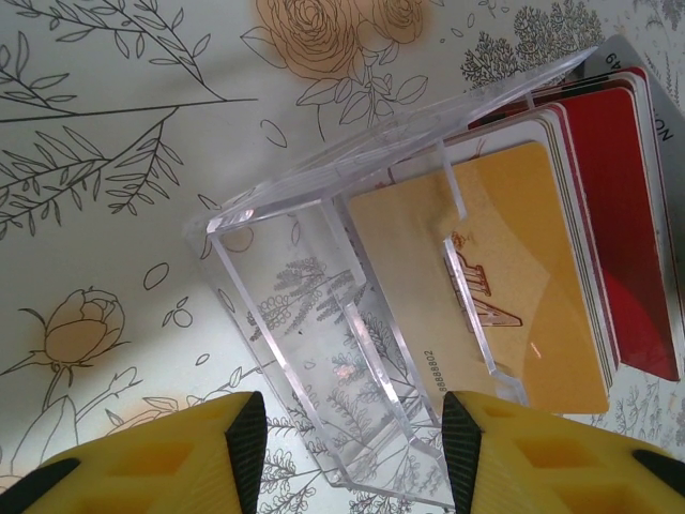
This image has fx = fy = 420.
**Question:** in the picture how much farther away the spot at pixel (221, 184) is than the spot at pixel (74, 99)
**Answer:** 0.022 m

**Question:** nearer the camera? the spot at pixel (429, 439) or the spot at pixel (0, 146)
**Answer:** the spot at pixel (0, 146)

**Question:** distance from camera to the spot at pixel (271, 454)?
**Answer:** 0.133 m

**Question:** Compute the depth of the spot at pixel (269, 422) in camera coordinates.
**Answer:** 0.133 m

